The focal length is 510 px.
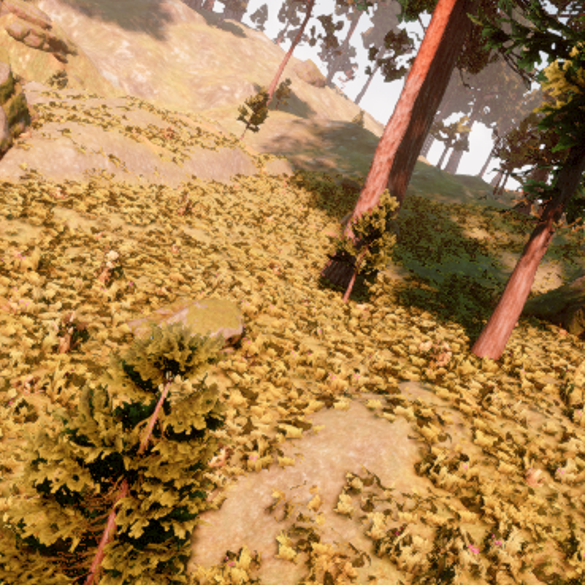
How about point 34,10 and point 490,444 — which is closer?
point 490,444

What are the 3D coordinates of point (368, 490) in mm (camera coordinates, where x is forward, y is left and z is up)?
(7574, -1172, -2925)

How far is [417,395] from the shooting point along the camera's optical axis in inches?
385

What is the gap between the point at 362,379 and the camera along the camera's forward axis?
10.7 meters

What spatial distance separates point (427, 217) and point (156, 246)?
20095mm

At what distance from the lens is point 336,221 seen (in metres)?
25.5

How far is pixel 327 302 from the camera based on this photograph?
601 inches

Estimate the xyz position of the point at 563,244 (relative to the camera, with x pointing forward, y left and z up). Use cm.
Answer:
(2878, -1654, 289)

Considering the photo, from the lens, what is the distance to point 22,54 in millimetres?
41626

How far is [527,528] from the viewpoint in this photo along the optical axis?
276 inches

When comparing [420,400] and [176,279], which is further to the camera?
[176,279]

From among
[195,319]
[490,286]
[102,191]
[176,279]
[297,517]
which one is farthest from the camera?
[490,286]

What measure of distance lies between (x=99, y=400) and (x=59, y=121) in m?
19.6

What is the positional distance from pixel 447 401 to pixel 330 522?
3649mm

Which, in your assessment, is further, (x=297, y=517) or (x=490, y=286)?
(x=490, y=286)

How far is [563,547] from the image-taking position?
6.56 meters

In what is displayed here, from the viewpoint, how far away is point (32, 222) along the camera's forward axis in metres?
14.6

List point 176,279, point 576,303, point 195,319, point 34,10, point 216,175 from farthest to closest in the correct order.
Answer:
point 34,10 > point 216,175 > point 576,303 > point 176,279 > point 195,319

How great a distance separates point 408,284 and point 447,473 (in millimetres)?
12218

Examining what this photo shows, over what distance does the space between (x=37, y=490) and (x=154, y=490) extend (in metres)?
1.12

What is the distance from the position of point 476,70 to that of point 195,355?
1478 inches

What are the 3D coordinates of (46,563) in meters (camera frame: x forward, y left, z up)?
(5.14, 2.20, -2.47)

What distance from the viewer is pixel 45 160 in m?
19.2
